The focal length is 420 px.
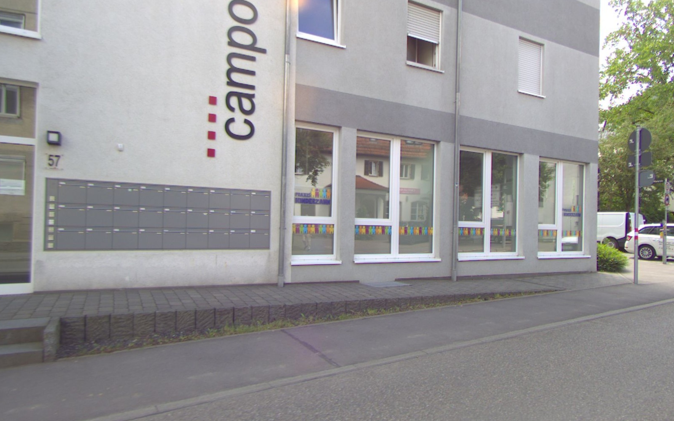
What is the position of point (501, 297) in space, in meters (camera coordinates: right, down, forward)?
(3.08, 1.57, 7.96)

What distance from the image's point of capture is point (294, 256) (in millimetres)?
8016

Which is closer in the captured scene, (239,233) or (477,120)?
(239,233)

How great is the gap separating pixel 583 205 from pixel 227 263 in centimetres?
1069

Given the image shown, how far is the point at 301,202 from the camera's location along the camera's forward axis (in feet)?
26.7

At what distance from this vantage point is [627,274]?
38.3ft

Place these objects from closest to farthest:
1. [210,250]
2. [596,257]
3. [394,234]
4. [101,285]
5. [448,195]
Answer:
[101,285] < [210,250] < [394,234] < [448,195] < [596,257]

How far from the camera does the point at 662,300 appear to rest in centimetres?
853

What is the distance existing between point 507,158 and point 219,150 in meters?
8.22

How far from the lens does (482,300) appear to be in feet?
24.9

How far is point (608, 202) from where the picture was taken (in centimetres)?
2534

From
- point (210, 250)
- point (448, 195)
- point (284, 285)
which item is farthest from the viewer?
point (448, 195)

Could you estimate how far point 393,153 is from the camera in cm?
920

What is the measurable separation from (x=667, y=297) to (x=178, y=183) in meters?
9.71

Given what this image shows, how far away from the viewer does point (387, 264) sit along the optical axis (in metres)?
8.96

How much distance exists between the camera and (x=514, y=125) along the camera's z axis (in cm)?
1111

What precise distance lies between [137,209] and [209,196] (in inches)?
46.4

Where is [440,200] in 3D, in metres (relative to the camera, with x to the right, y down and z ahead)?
(2.38, -0.22, 9.74)

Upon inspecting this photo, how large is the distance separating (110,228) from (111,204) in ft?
1.17

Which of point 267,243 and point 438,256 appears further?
point 438,256

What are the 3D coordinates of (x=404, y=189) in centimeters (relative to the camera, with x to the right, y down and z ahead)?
(164, -50, 1034)

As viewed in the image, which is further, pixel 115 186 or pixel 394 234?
pixel 394 234

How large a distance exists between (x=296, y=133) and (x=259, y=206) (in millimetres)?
2586
